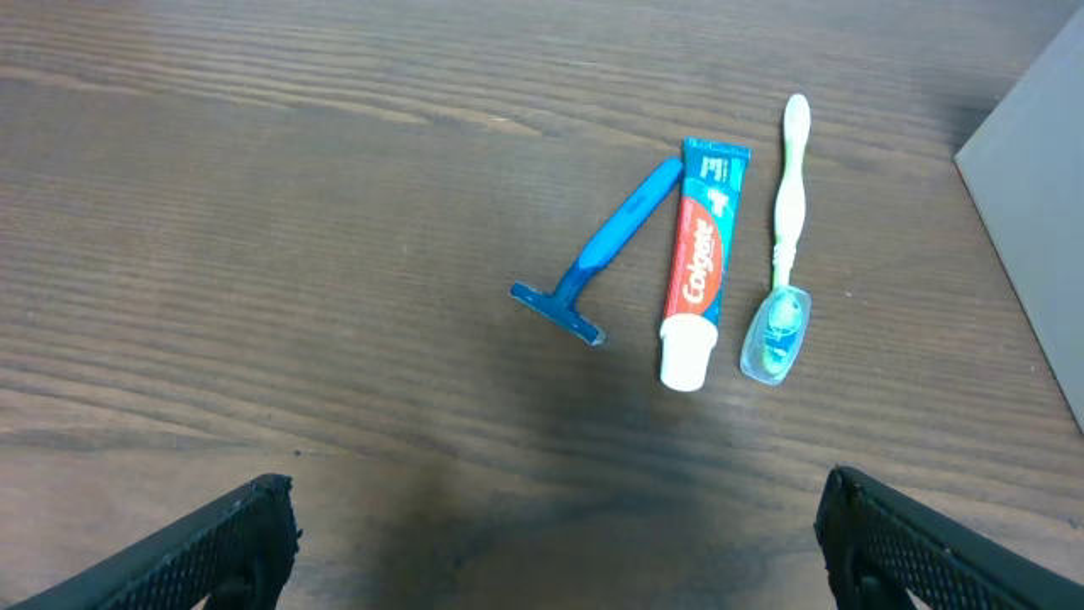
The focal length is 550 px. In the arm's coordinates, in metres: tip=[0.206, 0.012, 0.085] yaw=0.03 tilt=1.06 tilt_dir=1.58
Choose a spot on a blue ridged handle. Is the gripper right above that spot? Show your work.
Blue ridged handle: pixel (615, 234)
Going straight down, the gripper lands at: (526, 582)
Gap right in the picture: about 0.034 m
Gap up in the picture: about 0.133 m
Picture right, in the arm's axes = (cos(yaw), sin(yaw)) = (cos(0.03), sin(0.03)) = (1.000, 0.030)
Picture up, in the arm's axes = (-sin(yaw), cos(yaw)) = (-0.030, 1.000)
Move = gap right * picture right + gap up * picture up = 0.034 * (1.000, 0.030) + 0.133 * (-0.030, 1.000) = (0.030, 0.134) m
Target = tip + move = (0.206, 0.012) + (0.030, 0.134) = (0.236, 0.146) m
Distance to move = sqrt(0.030^2 + 0.134^2) = 0.137 m
Lined up (within 0.02 m)? 0.137 >= 0.02, so no
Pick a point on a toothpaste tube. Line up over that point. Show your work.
Toothpaste tube: pixel (717, 161)
Going straight down, the gripper lands at: (526, 582)
Gap right in the picture: about 0.090 m
Gap up in the picture: about 0.188 m
Picture right, in the arm's axes = (cos(yaw), sin(yaw)) = (cos(0.03), sin(0.03)) = (1.000, 0.030)
Picture up, in the arm's axes = (-sin(yaw), cos(yaw)) = (-0.030, 1.000)
Move = gap right * picture right + gap up * picture up = 0.090 * (1.000, 0.030) + 0.188 * (-0.030, 1.000) = (0.084, 0.191) m
Target = tip + move = (0.206, 0.012) + (0.084, 0.191) = (0.290, 0.203) m
Distance to move = sqrt(0.084^2 + 0.191^2) = 0.209 m
Lined up already (within 0.02 m)? 0.209 >= 0.02, so no
